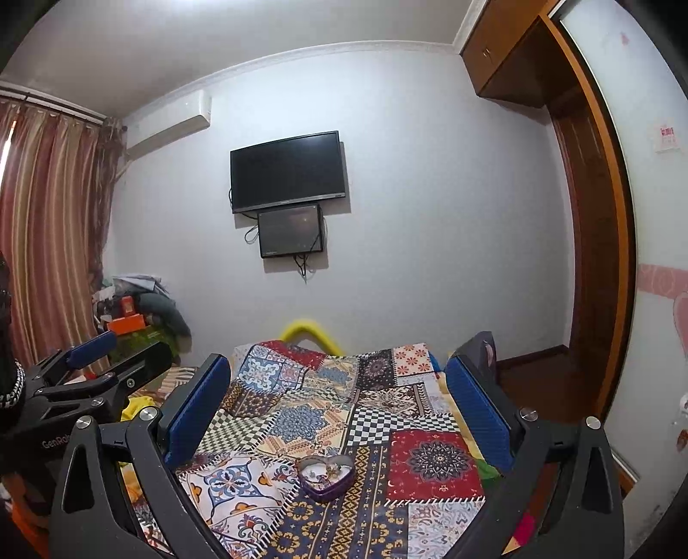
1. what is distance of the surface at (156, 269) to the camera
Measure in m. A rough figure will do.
Depth: 1.7 m.
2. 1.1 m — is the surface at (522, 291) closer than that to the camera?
nope
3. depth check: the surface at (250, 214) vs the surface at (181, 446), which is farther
The surface at (250, 214), it's more distant.
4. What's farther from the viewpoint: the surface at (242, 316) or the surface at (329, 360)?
Farther: the surface at (242, 316)
